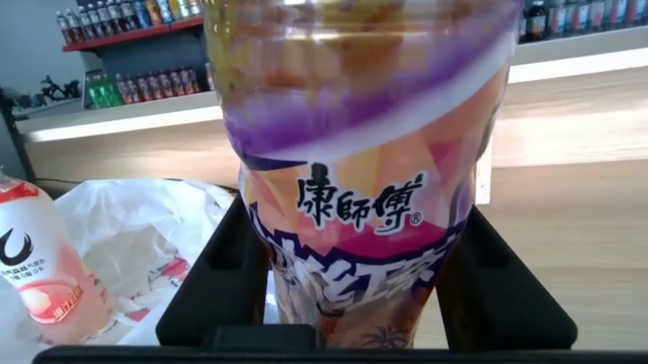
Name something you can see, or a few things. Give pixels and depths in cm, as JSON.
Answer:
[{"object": "bag", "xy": [152, 248], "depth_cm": 46.6}]

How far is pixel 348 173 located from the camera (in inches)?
2.53

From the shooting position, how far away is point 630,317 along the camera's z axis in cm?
27.5

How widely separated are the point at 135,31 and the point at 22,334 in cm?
191.4

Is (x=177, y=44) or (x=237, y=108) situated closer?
(x=237, y=108)

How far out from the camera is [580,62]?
14.10 inches

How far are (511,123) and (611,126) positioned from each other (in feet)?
0.404

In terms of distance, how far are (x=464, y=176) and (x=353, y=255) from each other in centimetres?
2.9

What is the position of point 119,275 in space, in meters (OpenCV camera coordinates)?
(-0.264, 0.120, 0.434)

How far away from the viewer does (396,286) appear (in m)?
0.082

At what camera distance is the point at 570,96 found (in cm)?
44.5

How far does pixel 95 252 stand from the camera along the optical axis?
1.484 ft

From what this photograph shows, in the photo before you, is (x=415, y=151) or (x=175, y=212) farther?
(x=175, y=212)

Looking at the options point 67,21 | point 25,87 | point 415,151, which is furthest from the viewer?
point 25,87

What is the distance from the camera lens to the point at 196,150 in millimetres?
631

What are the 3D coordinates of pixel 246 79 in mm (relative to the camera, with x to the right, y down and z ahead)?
(-14, -19, 62)

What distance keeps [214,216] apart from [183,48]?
70.47 inches

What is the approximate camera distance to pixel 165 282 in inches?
16.78
